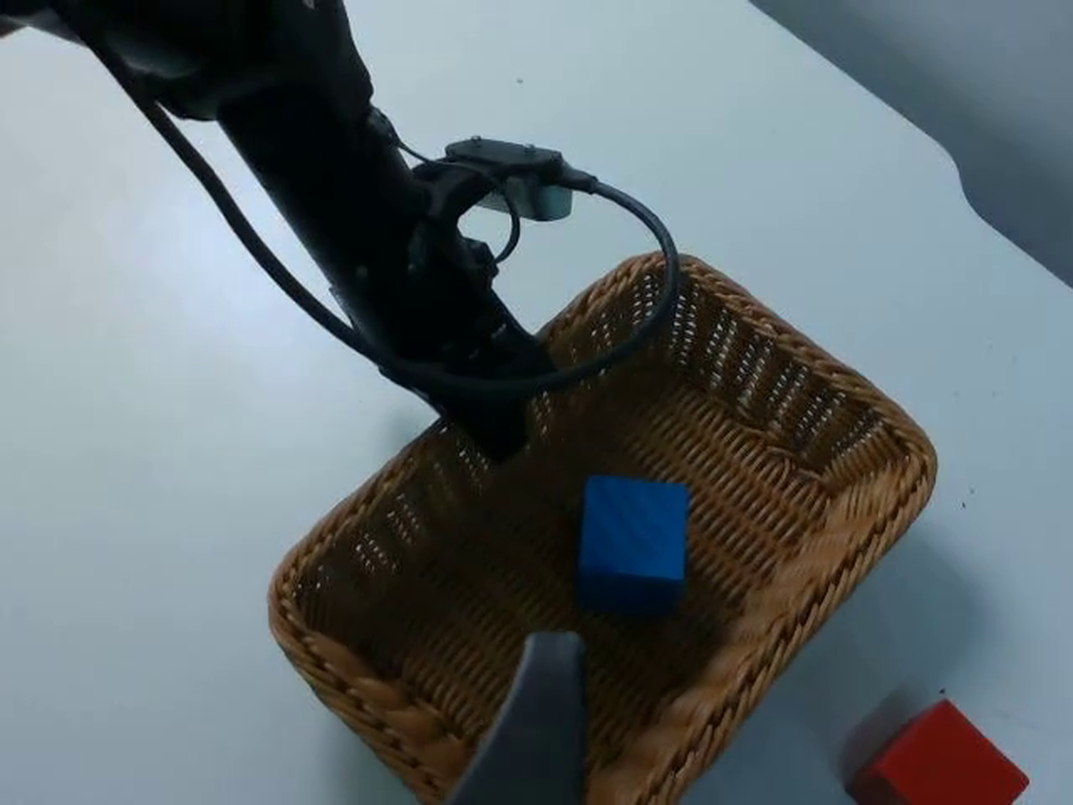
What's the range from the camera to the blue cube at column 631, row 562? 47.3 centimeters
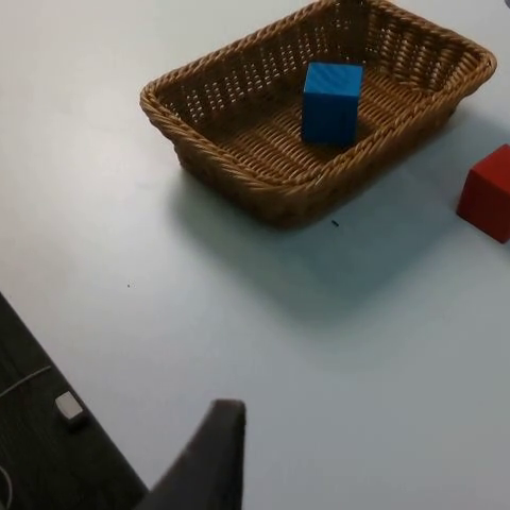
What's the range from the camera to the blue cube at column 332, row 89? 57.1 centimeters
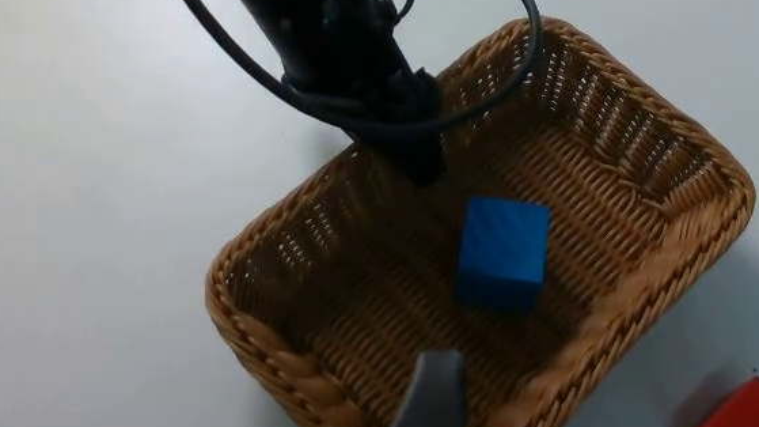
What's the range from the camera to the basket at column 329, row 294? 52.2 centimeters
